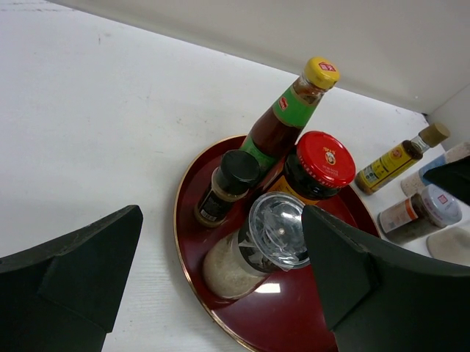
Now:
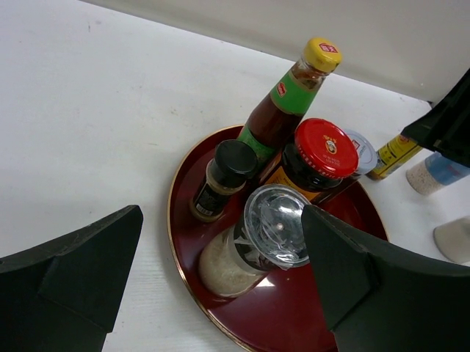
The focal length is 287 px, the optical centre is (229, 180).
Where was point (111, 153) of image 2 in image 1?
[120, 160]
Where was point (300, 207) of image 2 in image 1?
[300, 213]
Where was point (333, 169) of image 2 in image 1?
[332, 179]
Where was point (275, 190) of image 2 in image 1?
[277, 197]
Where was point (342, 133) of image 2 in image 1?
[341, 146]
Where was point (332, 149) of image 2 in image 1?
[331, 160]
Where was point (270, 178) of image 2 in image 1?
[273, 186]
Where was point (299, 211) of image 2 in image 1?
[299, 217]
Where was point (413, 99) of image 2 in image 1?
[408, 111]
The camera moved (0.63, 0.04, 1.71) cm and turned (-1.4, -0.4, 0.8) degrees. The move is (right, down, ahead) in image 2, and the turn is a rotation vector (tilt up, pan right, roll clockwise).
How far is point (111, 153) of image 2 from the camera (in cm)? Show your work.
Match in image 1: (120, 160)
Lens distortion: small
Corrected for the turn = (120, 160) rotated by (1.4, 0.4, -0.8) degrees = (122, 155)
Shift in x = 122 - 111 = 11 px
Pixels from centre = 122 - 229 = -107 px
Depth = (focal length · move right - pixels from centre · move ahead) / shift = (287 · 0.63 - (-107) · 1.71) / 11 = (180.81 - (-182.97)) / 11 = 363.78 / 11 = 33.1 cm
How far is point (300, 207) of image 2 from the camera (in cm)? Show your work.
Match in image 1: (300, 213)
Lens distortion: small
Corrected for the turn = (300, 213) rotated by (1.4, 0.4, -0.8) degrees = (302, 205)
Shift in x = 302 - 300 = 2 px, too small to triangulate
Estimated depth ≈ 21.4 cm
